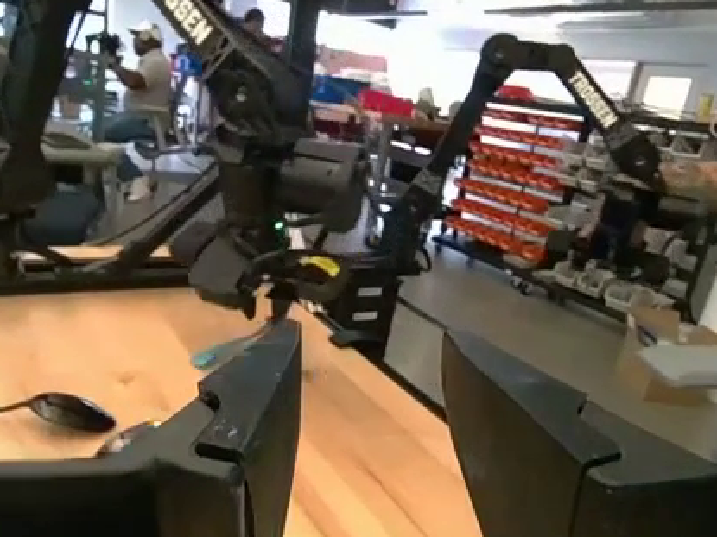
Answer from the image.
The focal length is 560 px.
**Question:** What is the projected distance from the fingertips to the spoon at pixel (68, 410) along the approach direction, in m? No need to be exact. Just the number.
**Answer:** 0.27

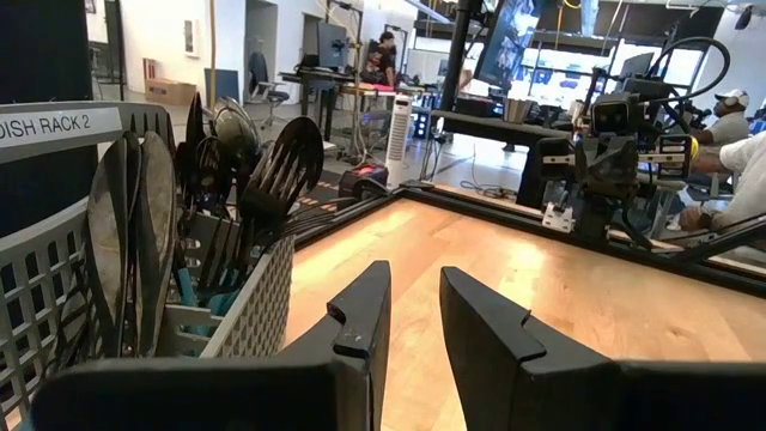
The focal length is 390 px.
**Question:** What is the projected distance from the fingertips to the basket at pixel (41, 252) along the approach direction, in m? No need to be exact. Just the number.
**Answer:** 0.06

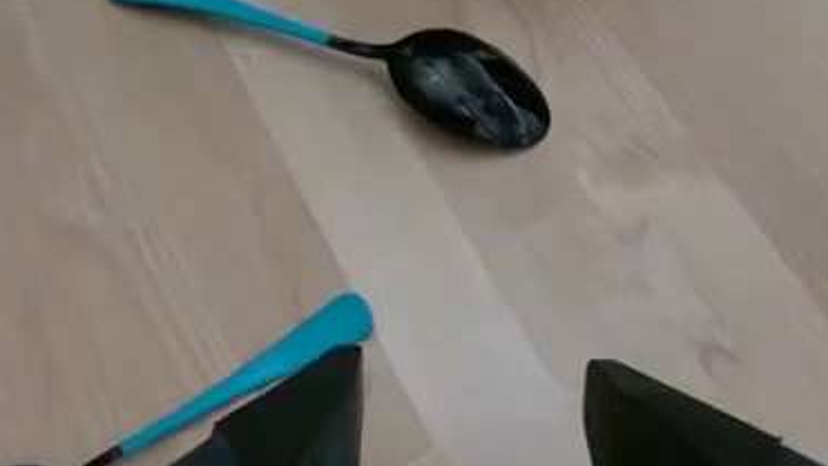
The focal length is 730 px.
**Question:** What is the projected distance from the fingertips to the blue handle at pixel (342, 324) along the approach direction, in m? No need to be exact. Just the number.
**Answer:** 0.13

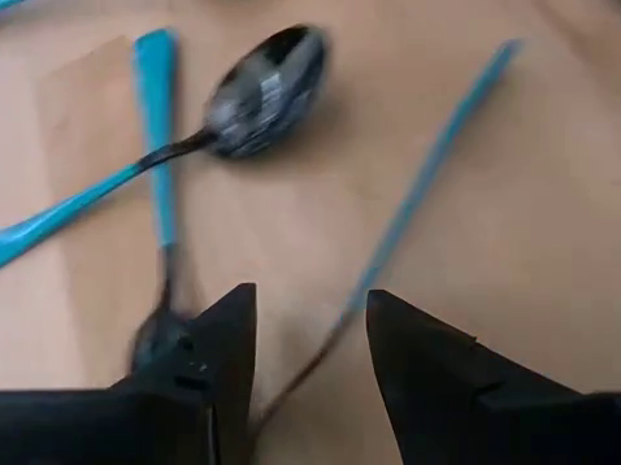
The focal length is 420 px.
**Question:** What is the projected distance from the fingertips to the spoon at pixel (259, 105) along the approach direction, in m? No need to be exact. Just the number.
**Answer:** 0.03

